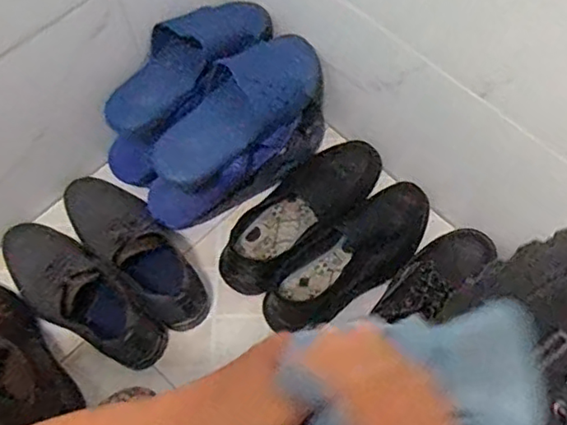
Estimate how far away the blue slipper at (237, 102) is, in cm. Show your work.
Opposite edges: (152, 165), (314, 50)
Physical span across the line of sight ≈ 25.4 cm
Span in pixels = √((314 - 152)² + (165 - 50)²) = 199 px
Focal length ≈ 620 px
Depth = focal length × physical span / span in pixels = 620 × 25.4 / 199 = 79.1 cm
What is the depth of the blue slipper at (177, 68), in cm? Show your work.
Opposite edges: (108, 126), (258, 4)
Physical span across the line of sight ≈ 26.1 cm
Span in pixels = √((258 - 108)² + (126 - 4)²) = 193 px
Depth = focal length × physical span / span in pixels = 620 × 26.1 / 193 = 83.8 cm
